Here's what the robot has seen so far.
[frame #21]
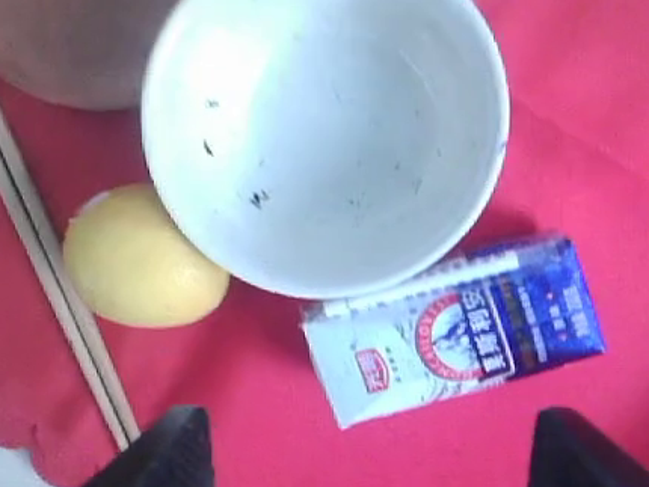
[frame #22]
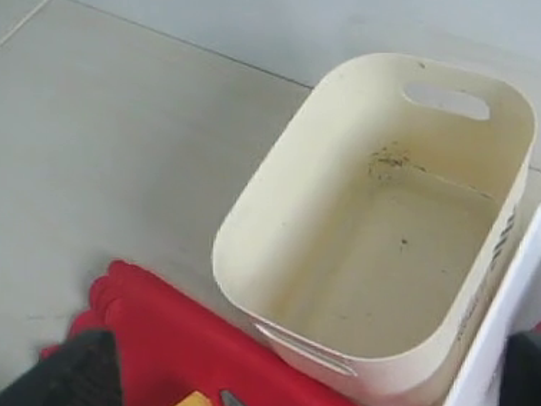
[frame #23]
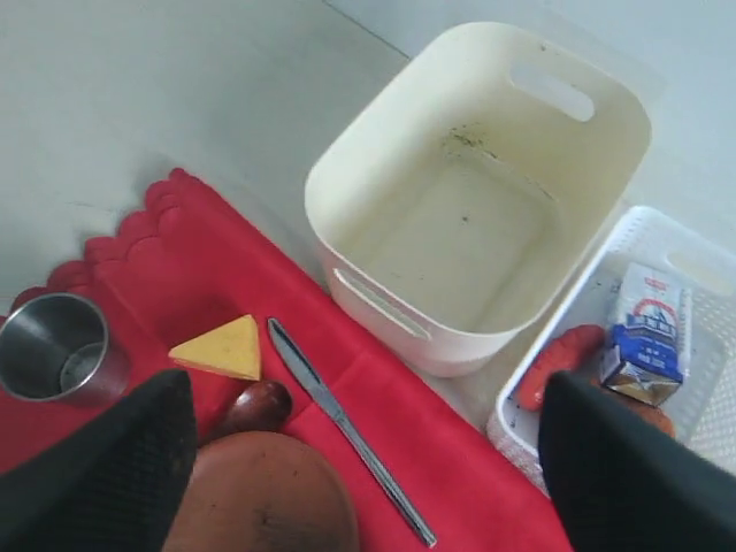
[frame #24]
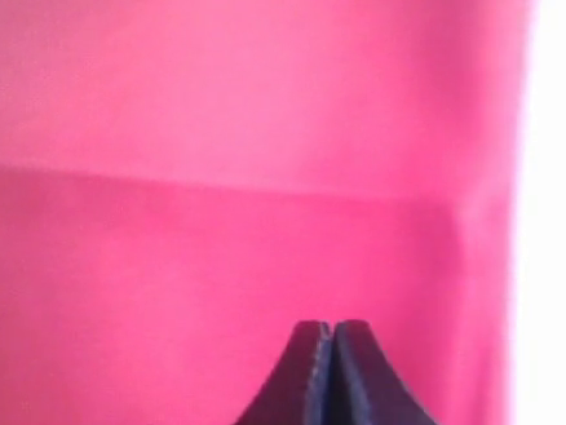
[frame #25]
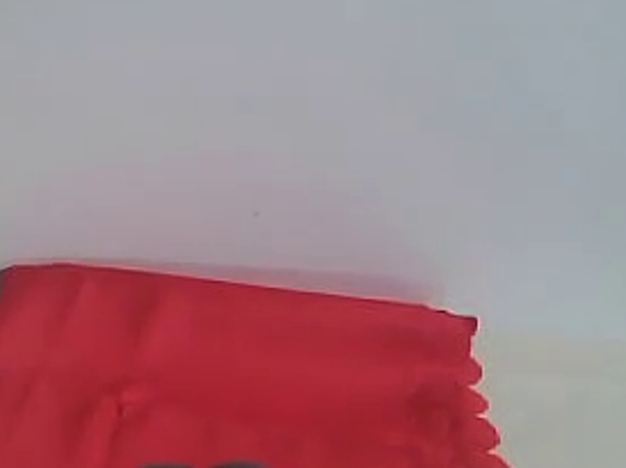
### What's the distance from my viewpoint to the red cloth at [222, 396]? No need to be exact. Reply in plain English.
66 centimeters.

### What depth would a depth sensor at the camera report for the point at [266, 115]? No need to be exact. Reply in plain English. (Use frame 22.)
75 centimeters or so.

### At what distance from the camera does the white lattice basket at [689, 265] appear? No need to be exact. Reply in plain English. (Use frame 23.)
45 centimeters, roughly.

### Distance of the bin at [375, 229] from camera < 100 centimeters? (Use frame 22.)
yes

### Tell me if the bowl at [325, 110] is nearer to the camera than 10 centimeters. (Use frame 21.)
no

